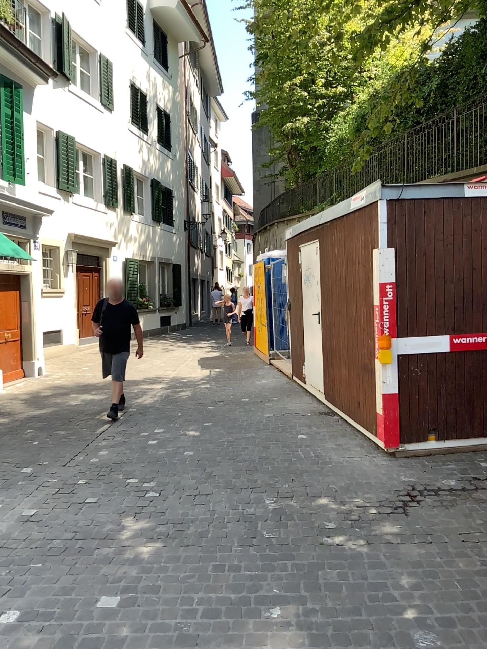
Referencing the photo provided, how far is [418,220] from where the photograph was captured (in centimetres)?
486

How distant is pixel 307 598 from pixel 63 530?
1.79 metres

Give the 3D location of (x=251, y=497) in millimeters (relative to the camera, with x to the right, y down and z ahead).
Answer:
(50, 1323, 4105)

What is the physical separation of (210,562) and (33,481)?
2.14m

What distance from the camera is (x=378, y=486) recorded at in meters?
4.19

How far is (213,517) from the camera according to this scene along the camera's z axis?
3.77 metres

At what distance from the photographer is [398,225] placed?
488cm

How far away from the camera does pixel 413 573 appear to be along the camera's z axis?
9.64ft

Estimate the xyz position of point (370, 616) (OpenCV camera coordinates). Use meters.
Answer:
(0.60, 1.41, 2.59)

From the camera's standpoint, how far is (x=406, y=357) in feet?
16.0

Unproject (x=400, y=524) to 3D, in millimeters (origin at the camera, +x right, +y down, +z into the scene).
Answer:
(1017, 1316, 3521)

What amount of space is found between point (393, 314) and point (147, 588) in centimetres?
308

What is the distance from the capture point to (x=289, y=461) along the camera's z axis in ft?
16.0

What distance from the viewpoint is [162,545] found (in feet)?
11.1

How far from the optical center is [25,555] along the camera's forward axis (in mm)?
3340
